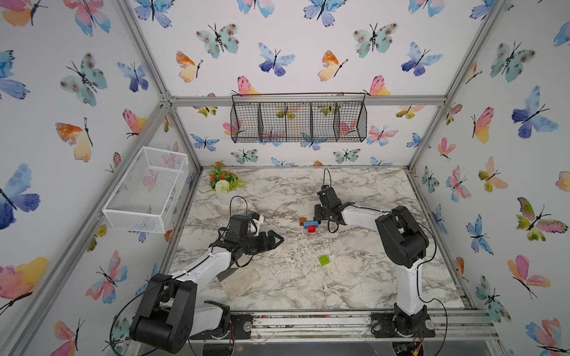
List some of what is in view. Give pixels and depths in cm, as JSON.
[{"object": "green lego brick", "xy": [324, 260], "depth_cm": 89.1}, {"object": "flower plant white pot", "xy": [226, 184], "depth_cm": 94.0}, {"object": "black wire basket", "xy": [267, 117], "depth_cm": 99.9}, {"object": "white mesh basket", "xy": [150, 186], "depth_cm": 88.8}, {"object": "aluminium front rail", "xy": [465, 325], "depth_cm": 76.6}]
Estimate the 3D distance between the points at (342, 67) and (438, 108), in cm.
47.4
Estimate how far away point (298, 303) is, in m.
0.806
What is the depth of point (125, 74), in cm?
75.3
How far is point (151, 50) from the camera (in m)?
0.823
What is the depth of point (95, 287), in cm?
63.7
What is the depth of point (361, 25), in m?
0.770
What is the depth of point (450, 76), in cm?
89.7
